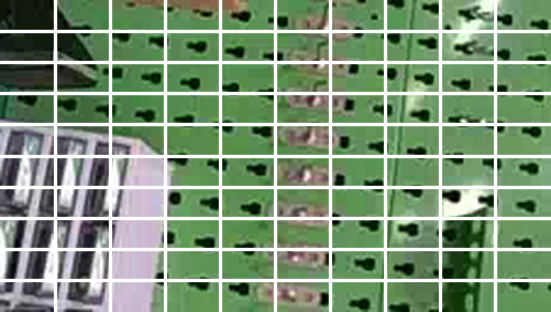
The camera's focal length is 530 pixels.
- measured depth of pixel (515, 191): 73.7 centimetres.
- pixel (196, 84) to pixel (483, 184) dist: 44.6 centimetres.
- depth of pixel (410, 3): 80.0 centimetres.
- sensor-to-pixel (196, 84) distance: 80.1 centimetres.
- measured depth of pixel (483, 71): 77.5 centimetres.
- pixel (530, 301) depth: 70.4 centimetres.
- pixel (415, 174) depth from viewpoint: 74.7 centimetres.
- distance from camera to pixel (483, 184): 74.1 centimetres.
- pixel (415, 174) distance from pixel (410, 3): 26.1 centimetres.
